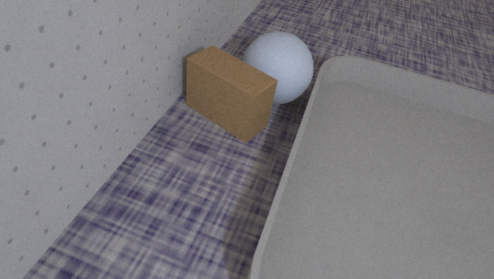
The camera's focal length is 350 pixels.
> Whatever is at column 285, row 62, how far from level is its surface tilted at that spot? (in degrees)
50
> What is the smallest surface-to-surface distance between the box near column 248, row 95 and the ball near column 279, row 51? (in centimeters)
0.6
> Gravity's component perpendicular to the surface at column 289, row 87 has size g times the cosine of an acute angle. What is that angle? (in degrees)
86
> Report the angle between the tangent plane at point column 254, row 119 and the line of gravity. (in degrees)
0
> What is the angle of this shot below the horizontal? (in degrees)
44
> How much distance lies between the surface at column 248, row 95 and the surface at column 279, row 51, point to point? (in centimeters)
5.7
